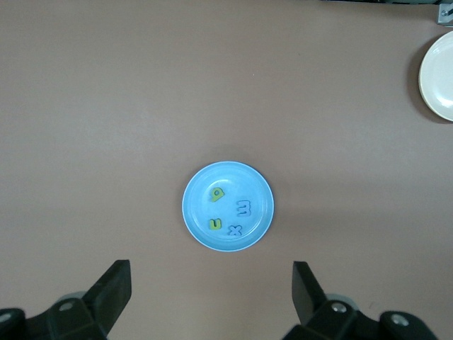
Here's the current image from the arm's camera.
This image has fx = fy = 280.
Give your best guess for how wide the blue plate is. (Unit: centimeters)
19.9 centimeters
